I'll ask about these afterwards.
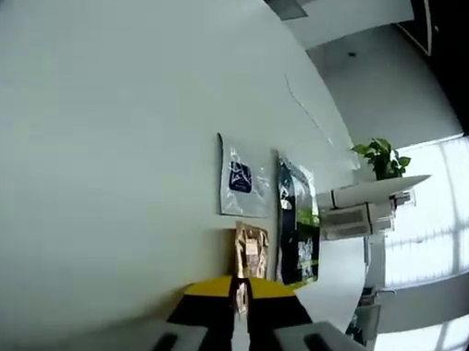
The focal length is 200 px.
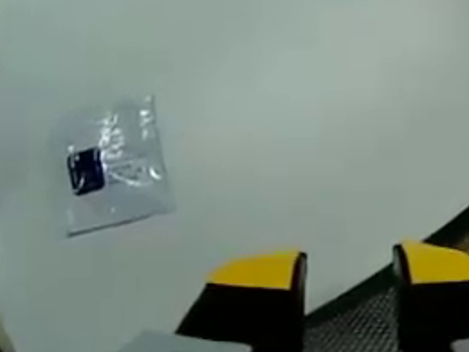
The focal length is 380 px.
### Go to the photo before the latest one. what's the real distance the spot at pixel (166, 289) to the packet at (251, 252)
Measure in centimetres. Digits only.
7.1

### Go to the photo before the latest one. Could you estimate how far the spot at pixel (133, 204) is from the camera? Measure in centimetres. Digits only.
8.7

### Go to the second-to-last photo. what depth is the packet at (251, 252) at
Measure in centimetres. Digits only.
13.7

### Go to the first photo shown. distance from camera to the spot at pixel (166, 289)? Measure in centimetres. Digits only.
8.6

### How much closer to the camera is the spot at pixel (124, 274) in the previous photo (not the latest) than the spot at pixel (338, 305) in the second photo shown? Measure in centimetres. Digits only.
9.4

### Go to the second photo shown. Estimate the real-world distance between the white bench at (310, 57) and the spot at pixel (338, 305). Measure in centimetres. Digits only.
12.6

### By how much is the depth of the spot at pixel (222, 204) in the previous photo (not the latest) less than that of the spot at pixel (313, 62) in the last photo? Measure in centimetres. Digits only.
5.7

